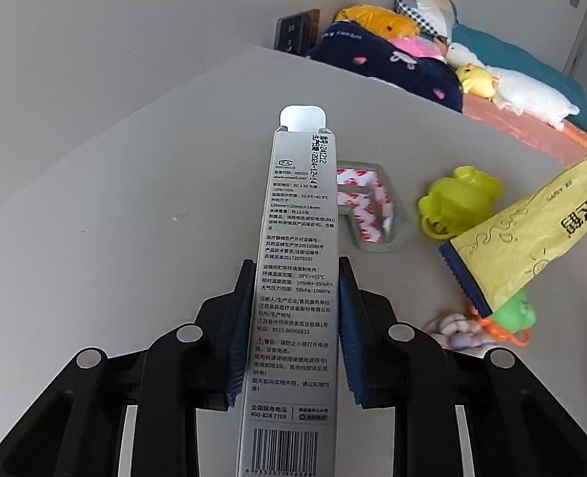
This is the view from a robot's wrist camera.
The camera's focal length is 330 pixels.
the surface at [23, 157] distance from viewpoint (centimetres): 18.7
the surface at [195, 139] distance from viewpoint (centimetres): 26.8
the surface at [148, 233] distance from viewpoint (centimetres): 19.9
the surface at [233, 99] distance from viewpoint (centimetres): 32.1
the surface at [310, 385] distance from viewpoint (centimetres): 9.2
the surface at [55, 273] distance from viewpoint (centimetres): 16.6
